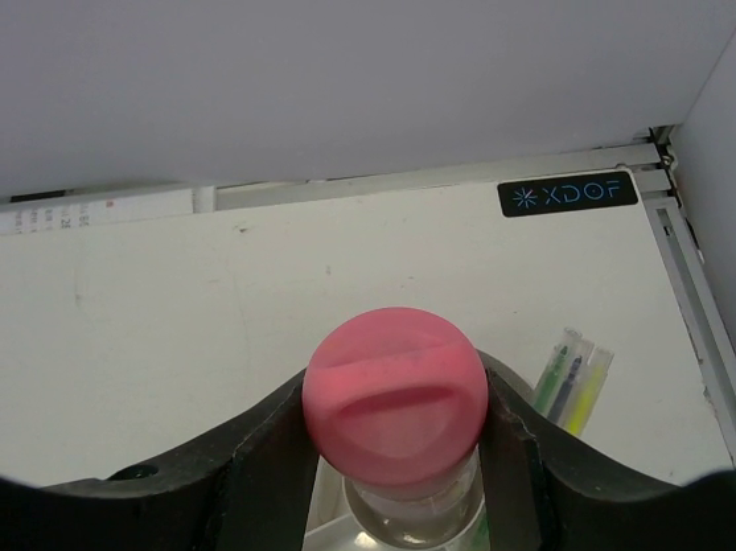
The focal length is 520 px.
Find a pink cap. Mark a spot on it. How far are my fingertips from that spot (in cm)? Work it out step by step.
Where the fingertips would meet: at (401, 382), depth ~ 14.9 cm
Pink cap: at (394, 389), depth ~ 11.7 cm
Forward = object depth - fingertip depth = 11.7 - 14.9 = -3.2 cm
Right of the fingertips ~ 0.0 cm
Down from the fingertips ~ -0.2 cm
Straight-line distance = sqrt(forward**2 + right**2 + down**2) = sqrt((-3.2)**2 + 0.0**2 + (-0.2)**2) = 3.2 cm
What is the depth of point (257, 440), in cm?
9.0
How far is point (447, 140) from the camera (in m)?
0.436
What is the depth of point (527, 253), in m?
0.399
